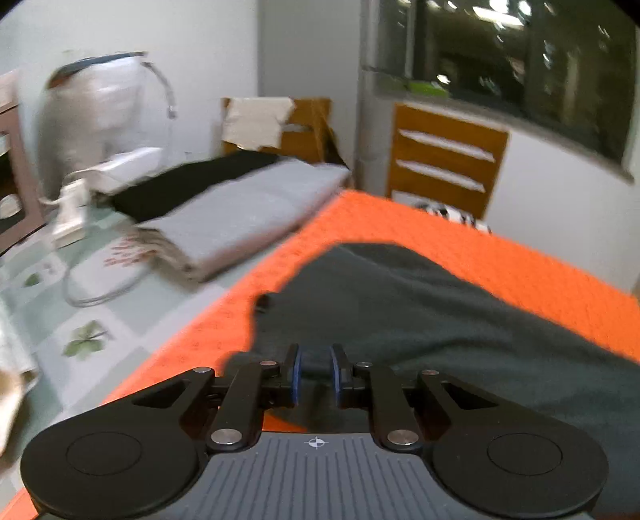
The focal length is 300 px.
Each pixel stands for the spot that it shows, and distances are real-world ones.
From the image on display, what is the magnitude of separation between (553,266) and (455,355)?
304mm

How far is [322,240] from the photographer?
0.372 meters

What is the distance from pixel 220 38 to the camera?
887 millimetres

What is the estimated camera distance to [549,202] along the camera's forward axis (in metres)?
1.256

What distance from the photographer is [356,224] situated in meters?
0.409

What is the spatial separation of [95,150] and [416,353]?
619 millimetres

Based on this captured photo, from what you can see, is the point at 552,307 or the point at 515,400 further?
the point at 552,307

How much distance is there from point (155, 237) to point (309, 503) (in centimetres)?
32.0

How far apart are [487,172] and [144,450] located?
1055 millimetres

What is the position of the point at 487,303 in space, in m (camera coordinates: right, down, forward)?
(0.142, 0.035, 0.224)

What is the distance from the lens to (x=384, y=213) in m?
0.440

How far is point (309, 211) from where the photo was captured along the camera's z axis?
40.4cm

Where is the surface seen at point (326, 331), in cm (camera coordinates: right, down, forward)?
(0.5, 5.4, 22.1)

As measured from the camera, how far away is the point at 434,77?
1352 millimetres

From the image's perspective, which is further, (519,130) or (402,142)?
(519,130)

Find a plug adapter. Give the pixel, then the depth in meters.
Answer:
[71, 212], 0.354 meters

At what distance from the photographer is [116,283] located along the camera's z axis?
291 mm

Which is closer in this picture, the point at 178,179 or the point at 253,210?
the point at 253,210
